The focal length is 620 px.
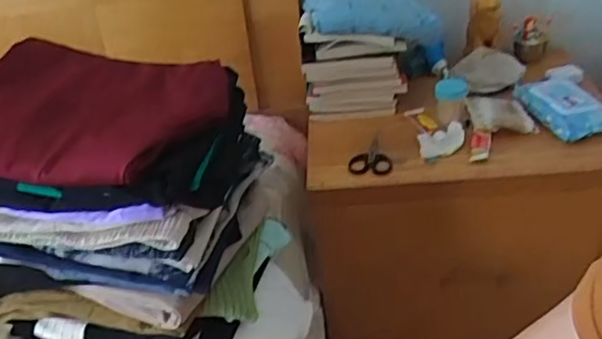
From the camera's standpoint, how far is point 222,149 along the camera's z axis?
66.5 centimetres

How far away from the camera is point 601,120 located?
935mm

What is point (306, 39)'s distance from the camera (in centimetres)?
99.5

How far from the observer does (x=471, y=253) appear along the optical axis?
3.178ft

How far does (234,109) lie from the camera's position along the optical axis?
2.338ft

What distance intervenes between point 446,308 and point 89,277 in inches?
23.69

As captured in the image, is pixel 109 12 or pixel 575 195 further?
pixel 109 12

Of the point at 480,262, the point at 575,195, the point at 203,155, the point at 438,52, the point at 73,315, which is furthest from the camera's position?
the point at 438,52

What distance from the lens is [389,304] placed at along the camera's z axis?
41.20 inches

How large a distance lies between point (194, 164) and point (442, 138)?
0.48 metres

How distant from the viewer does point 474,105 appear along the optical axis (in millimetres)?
975

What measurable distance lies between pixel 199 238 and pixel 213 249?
3.5 cm

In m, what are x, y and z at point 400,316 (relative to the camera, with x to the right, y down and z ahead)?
(0.167, 0.247, 1.059)

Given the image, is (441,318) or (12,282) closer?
(12,282)

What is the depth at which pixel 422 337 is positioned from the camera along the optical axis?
1.07 m

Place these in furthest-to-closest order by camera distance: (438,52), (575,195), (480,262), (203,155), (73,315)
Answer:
(438,52), (480,262), (575,195), (73,315), (203,155)

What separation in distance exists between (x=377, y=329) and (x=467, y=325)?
15.0 centimetres

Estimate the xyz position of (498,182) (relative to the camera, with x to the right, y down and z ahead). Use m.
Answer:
(0.278, 0.018, 0.890)

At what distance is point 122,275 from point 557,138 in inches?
26.05

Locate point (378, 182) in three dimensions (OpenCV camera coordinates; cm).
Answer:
(11.3, 1.9, 91.0)

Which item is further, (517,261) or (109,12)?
(109,12)

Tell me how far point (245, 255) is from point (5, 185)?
29.3 cm

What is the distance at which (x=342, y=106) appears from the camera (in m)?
1.05
